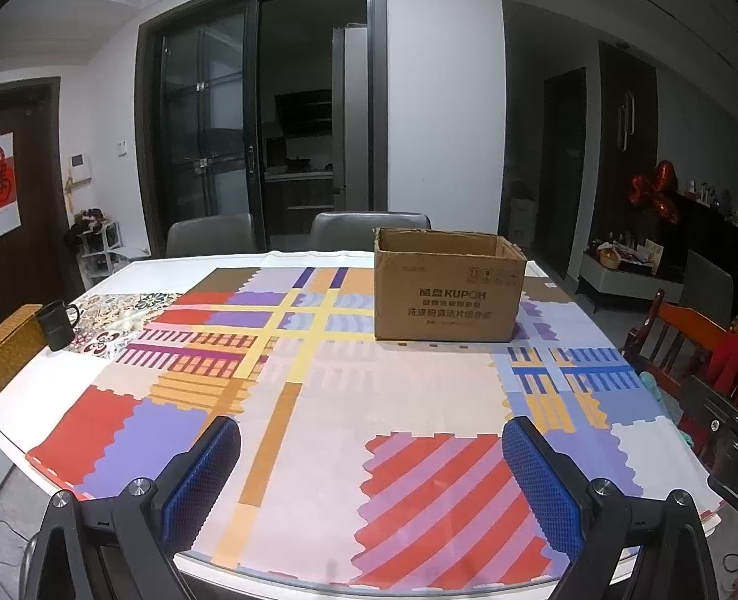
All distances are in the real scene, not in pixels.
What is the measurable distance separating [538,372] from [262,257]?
81.6 centimetres

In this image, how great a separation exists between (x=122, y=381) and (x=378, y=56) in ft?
5.457

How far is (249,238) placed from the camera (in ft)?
3.530

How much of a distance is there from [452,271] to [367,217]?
576 millimetres

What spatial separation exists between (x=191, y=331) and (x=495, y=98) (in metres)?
1.638

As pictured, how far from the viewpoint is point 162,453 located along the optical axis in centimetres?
30.5

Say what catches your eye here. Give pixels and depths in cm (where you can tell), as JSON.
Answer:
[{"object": "woven basket box", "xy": [5, 349]}, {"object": "black mug", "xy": [60, 324]}, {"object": "open brown cardboard box", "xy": [449, 290], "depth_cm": 47.9}, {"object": "patchwork cloth", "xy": [321, 422], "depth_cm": 37.0}]

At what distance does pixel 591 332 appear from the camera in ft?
1.778

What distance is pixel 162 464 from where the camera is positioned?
0.289m

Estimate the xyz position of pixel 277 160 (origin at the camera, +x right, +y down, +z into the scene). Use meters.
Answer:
(-1.128, -1.757, 3.695)

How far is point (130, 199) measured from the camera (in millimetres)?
1676

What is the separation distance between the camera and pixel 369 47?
1305 millimetres

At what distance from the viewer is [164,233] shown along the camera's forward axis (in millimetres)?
1894

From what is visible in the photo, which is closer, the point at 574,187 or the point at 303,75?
the point at 574,187

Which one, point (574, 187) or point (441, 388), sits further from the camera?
point (574, 187)

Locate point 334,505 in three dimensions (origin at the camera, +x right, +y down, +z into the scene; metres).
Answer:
(-0.034, 0.196, 0.267)

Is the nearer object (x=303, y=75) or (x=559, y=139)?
(x=559, y=139)

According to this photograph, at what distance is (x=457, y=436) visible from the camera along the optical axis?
1.128 feet
